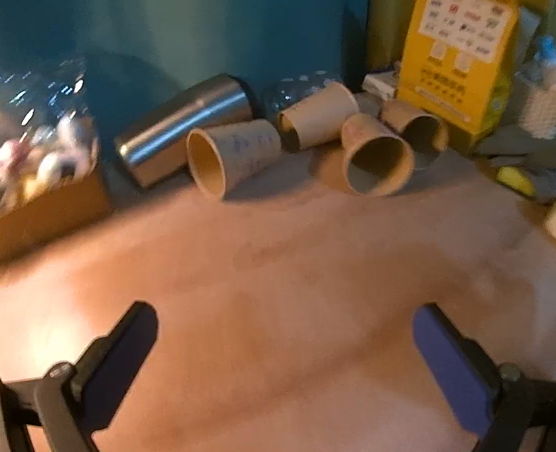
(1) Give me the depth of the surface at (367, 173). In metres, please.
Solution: 0.337m
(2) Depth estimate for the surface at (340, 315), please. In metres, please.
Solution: 0.232m
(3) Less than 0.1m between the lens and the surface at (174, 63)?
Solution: No
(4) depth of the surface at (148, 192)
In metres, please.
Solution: 0.326m
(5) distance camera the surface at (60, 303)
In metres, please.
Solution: 0.230m
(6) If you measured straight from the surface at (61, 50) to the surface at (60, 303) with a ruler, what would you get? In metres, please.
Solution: 0.282m
